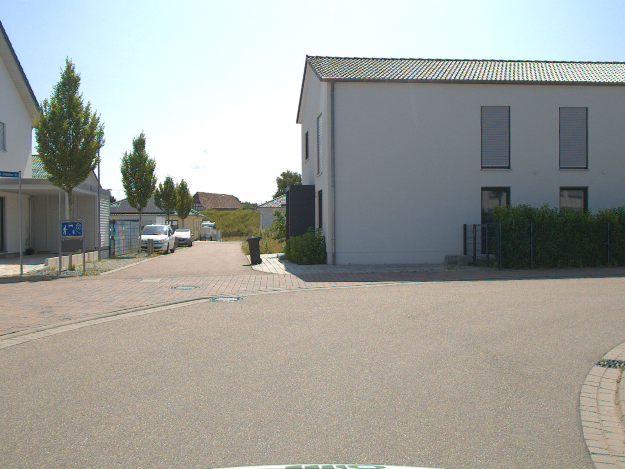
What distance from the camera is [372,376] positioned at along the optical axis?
6635 millimetres

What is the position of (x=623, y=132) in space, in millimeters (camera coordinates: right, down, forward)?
(11052, -3456, 22613)

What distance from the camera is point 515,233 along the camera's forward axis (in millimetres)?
19230

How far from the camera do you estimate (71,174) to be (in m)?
19.8

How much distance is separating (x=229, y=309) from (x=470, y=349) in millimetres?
5022

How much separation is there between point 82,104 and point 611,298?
16081 millimetres

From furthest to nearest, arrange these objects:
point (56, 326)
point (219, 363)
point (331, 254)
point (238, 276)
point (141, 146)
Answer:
point (141, 146) → point (331, 254) → point (238, 276) → point (56, 326) → point (219, 363)

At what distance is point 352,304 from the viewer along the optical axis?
484 inches

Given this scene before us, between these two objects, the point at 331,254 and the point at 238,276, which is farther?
the point at 331,254

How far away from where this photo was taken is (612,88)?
22562mm

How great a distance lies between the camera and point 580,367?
23.8ft

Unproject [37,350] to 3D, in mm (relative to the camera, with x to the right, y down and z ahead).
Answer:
(-3347, 1341, 7628)

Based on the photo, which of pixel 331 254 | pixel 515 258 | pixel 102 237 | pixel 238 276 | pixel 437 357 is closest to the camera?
pixel 437 357

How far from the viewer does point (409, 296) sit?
533 inches

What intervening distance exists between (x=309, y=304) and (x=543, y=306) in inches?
177

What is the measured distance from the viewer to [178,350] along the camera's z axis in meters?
7.76

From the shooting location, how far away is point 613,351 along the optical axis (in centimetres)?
830

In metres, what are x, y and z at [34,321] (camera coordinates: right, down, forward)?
(-4.37, 1.30, 9.85)

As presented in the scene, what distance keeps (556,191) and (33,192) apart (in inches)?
813

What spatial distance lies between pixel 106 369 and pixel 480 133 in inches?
707

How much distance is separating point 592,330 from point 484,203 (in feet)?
42.4

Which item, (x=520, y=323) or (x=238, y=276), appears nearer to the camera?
(x=520, y=323)

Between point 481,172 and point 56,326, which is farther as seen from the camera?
point 481,172
